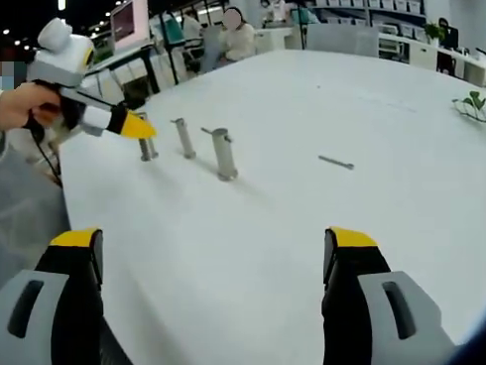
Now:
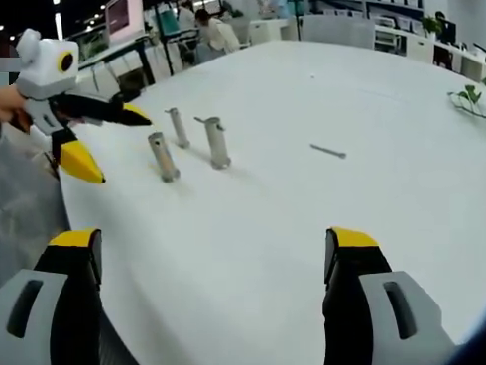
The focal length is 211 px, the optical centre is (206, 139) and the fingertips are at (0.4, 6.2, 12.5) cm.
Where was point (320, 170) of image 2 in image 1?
[326, 181]
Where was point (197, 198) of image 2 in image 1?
[202, 207]
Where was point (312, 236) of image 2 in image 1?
[316, 246]
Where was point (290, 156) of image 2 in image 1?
[296, 167]
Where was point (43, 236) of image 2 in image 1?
[44, 242]
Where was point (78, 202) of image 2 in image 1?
[81, 207]
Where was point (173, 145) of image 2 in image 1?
[178, 155]
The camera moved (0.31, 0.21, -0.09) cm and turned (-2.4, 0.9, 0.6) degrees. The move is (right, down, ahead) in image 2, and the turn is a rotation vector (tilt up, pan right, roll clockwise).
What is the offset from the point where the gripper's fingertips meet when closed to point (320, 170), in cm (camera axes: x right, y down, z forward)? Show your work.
In image 1: (326, 181)
Lens distortion: too large to triangulate
Estimated depth ~ 22.4 cm
Right of the camera ~ 13.6 cm
Down from the camera ~ 3.7 cm
Offset = (right, down, depth) - fingertips = (13.6, 3.7, 22.4) - (0.4, 6.2, 12.5) = (13.2, -2.5, 9.9) cm
Between the fingers? no
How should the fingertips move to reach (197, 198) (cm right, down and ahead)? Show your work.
In image 1: (202, 207)
Lens distortion: small
With the camera's turn undone = (202, 207) rotated by (2.4, -0.9, -0.6) degrees = (199, 197)
Shift in x = 199 - 197 = 2 px, too small to triangulate
Estimated depth ~ 23.3 cm
Right of the camera ~ -1.0 cm
Down from the camera ~ 6.8 cm
Offset = (right, down, depth) - fingertips = (-1.0, 6.8, 23.3) - (0.4, 6.2, 12.5) = (-1.4, 0.6, 10.8) cm
Between the fingers? no
